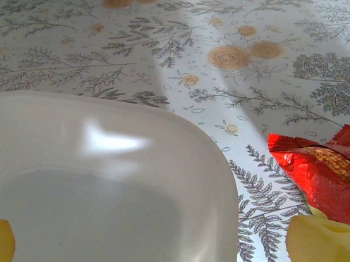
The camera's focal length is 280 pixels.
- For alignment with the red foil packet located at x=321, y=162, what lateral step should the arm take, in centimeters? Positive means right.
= 10.0
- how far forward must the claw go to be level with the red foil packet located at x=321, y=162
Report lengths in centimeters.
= 6.4
